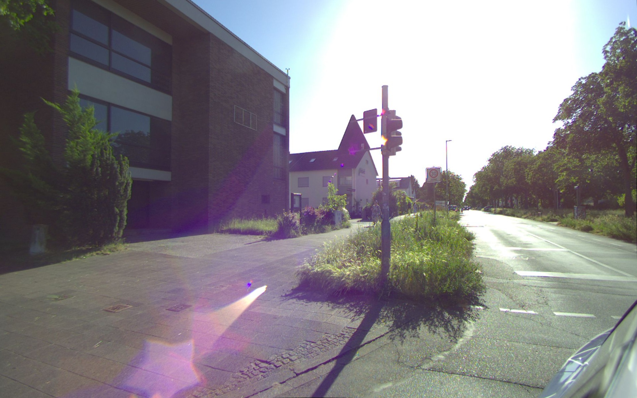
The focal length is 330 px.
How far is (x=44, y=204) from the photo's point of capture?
908cm

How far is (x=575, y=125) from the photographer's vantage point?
21.8 metres

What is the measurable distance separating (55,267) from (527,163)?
5162 centimetres

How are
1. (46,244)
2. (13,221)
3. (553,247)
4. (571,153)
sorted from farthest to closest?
(571,153)
(13,221)
(553,247)
(46,244)

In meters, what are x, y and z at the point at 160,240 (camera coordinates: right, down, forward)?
(-5.79, 1.63, 12.39)

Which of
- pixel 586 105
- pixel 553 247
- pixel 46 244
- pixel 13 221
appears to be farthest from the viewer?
pixel 586 105

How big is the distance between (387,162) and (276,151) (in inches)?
669

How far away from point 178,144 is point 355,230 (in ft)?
36.2

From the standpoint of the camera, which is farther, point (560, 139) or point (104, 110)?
point (560, 139)

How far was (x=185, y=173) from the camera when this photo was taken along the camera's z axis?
53.4ft

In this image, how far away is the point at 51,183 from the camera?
32.6 ft

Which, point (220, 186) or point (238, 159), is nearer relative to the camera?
point (220, 186)

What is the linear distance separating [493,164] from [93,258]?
246 ft

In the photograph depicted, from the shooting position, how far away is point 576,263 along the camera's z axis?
8231 millimetres

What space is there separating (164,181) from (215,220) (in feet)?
10.5

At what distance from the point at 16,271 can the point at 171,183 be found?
9.00m

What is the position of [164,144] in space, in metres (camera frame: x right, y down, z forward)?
(-7.27, -2.36, 16.01)

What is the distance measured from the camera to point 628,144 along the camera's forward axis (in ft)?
61.2

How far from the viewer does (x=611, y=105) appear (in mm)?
15865

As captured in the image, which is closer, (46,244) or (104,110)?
(46,244)

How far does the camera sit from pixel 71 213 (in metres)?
9.33

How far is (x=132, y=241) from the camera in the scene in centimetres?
1179

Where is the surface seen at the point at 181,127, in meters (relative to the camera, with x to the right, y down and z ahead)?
(-6.61, -3.28, 16.44)
